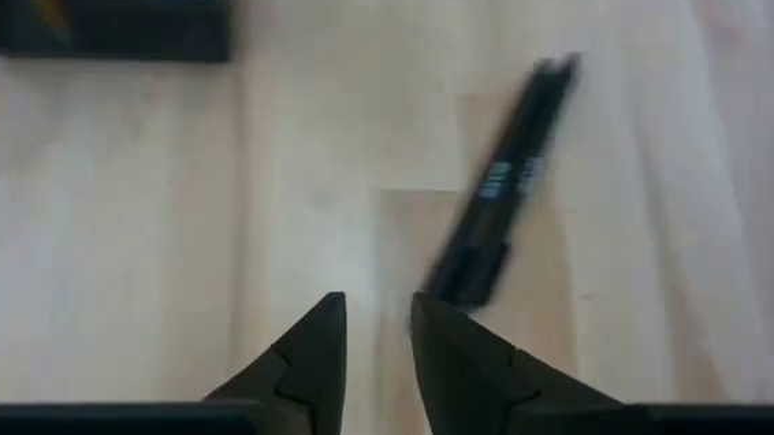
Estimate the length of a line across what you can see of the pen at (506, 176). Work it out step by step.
True span ≈ 2.3 cm
Edge pixels: (485, 166), (531, 189)
Apparent span = sqrt((531 - 485)^2 + (189 - 166)^2) = 51 px
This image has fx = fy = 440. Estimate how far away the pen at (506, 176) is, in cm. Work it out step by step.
Distance = focal length * true span / apparent span = 440 * 2.3 / 51 = 19.8 cm
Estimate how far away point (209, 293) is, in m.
0.178
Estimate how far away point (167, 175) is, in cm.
18.8
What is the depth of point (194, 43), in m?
0.189
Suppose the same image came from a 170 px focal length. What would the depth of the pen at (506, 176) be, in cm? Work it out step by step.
Distance = focal length * true span / apparent span = 170 * 2.3 / 51 = 7.7 cm
